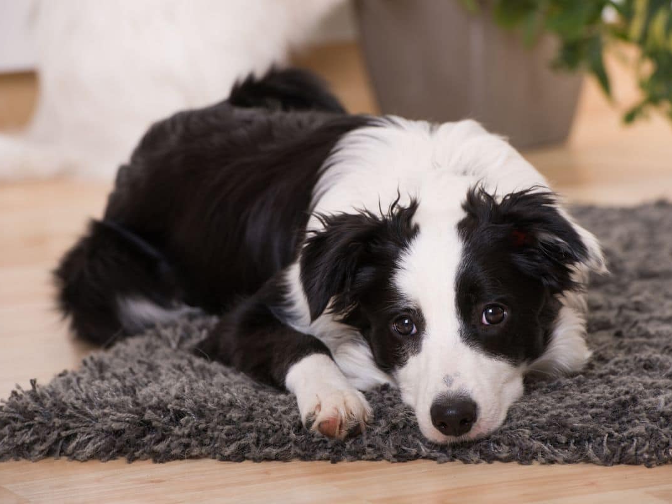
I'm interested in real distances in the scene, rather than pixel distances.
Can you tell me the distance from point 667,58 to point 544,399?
2.53m

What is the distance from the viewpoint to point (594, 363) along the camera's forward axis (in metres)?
1.97

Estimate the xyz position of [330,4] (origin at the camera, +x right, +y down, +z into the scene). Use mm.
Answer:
(-30, -1295, 4814)

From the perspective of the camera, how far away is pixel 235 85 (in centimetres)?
290

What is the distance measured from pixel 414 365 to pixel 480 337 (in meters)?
0.14

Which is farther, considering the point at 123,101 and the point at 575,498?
the point at 123,101

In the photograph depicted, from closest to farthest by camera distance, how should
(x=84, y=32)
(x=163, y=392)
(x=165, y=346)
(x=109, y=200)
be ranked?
(x=163, y=392) → (x=165, y=346) → (x=109, y=200) → (x=84, y=32)

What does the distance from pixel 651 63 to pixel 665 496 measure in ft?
9.93

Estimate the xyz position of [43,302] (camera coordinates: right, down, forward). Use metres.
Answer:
(-0.92, 0.16, 2.89)

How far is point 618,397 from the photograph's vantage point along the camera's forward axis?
173 cm

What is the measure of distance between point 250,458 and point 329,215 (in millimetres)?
614

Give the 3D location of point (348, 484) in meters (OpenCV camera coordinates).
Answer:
(0.02, 0.40, 1.58)

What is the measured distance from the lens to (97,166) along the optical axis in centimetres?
493

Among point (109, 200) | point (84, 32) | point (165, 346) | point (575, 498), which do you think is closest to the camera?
point (575, 498)

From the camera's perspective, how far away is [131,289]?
2531 millimetres

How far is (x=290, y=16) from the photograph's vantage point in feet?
15.8

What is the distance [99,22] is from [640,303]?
132 inches

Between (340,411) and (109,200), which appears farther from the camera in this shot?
(109,200)

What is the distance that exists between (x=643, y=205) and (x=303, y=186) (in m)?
1.72

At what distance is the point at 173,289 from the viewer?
2.55 m

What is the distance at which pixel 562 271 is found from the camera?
1.86m

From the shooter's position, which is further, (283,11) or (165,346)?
(283,11)

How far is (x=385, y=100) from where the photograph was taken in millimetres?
5012
